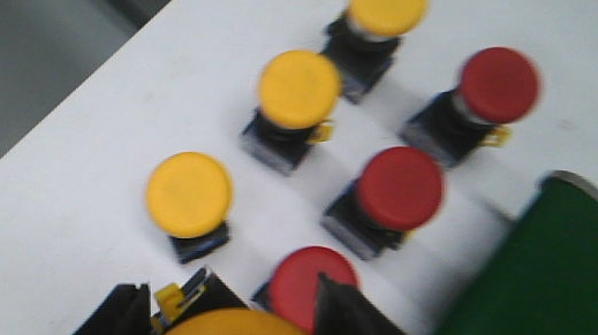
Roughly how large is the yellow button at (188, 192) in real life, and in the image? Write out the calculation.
Physical span ≈ 3.8 cm
Edges: (188, 152), (188, 237)
Apparent span = 237 − 152 = 85 px
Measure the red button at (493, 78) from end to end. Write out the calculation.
Physical span ≈ 3.5 cm
Edges: (471, 56), (527, 112)
Apparent span = √((527 − 471)² + (112 − 56)²) = 79 px
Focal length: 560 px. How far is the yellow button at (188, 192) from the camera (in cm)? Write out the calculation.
Depth = focal length × physical span / apparent span = 560 × 3.8 / 85 = 25.0 cm
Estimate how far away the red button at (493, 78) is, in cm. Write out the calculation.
Depth = focal length × physical span / apparent span = 560 × 3.5 / 79 = 24.8 cm
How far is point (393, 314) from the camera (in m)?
0.31
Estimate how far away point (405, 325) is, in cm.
30.4
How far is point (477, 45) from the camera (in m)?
0.35
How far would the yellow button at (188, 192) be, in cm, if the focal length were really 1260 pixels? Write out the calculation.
Depth = focal length × physical span / apparent span = 1260 × 3.8 / 85 = 56.3 cm
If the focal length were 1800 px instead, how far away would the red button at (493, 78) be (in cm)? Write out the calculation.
Depth = focal length × physical span / apparent span = 1800 × 3.5 / 79 = 79.7 cm
